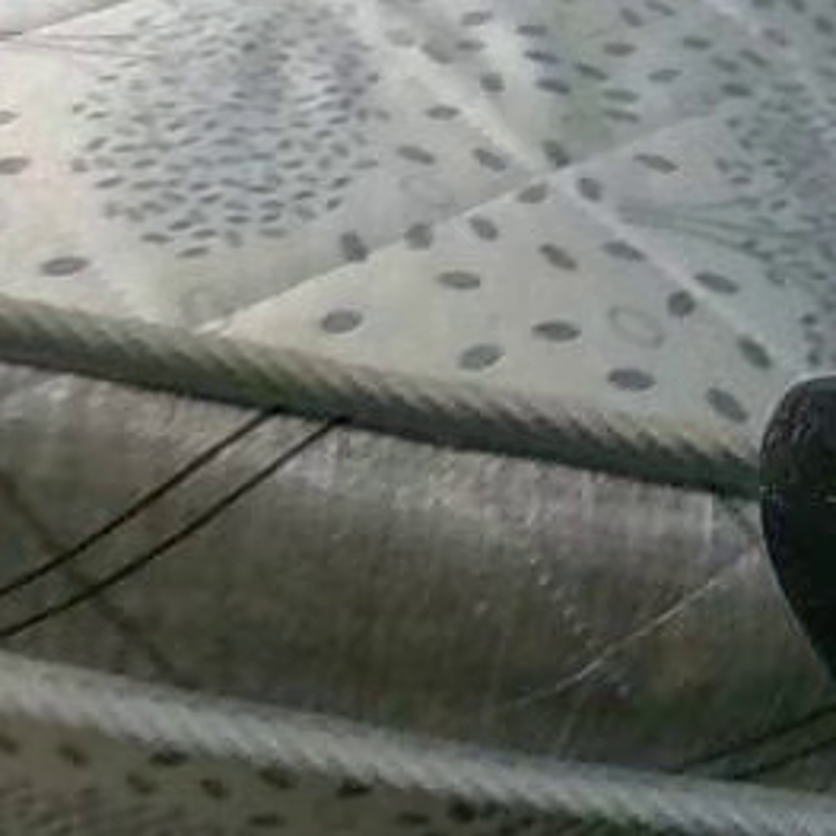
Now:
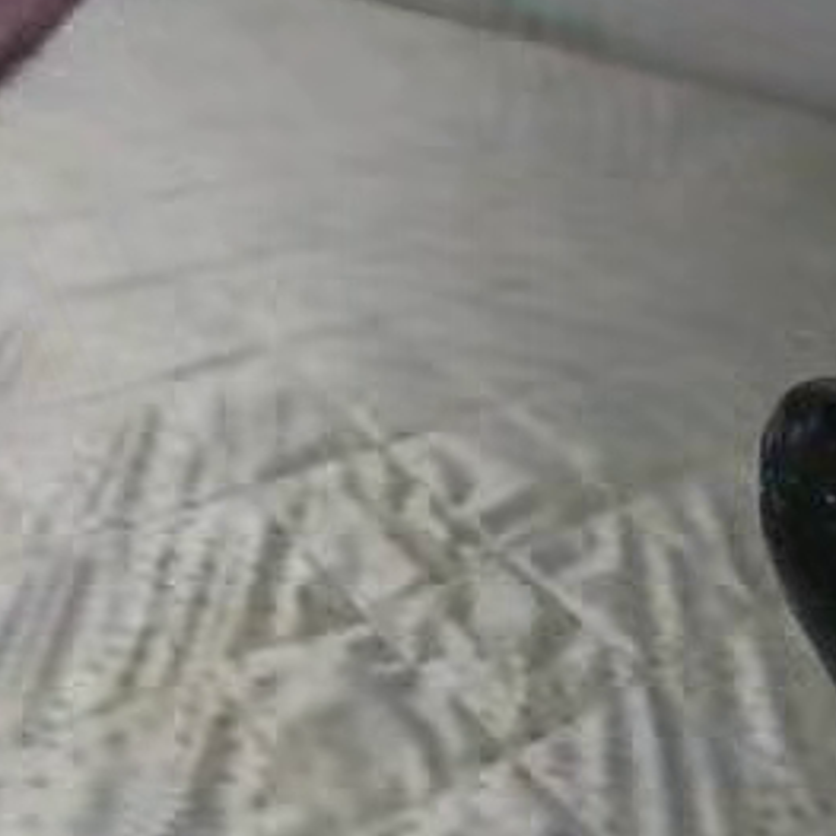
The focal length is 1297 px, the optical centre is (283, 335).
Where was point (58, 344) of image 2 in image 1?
out of view
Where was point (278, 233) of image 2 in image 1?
out of view
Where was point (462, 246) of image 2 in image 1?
out of view
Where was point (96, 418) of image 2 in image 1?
out of view
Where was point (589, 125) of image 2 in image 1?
out of view
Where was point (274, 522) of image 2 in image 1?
out of view
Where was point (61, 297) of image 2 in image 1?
out of view
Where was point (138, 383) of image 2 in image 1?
out of view
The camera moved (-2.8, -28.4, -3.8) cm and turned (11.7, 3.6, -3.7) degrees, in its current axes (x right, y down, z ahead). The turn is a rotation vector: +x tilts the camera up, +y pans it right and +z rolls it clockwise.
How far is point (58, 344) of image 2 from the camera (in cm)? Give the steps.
Same point in image 1: out of view, so can't triangulate
Depth ≈ 71.1 cm
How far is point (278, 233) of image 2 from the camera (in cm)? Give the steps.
Same point in image 1: out of view, so can't triangulate
Depth ≈ 86.6 cm
